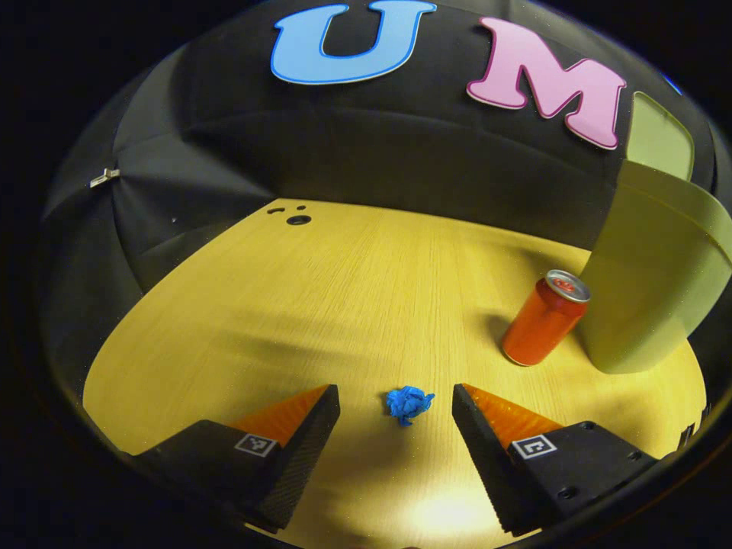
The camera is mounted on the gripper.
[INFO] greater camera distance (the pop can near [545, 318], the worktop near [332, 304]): worktop
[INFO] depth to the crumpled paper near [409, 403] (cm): 18.0
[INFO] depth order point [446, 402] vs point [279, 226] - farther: point [279, 226]
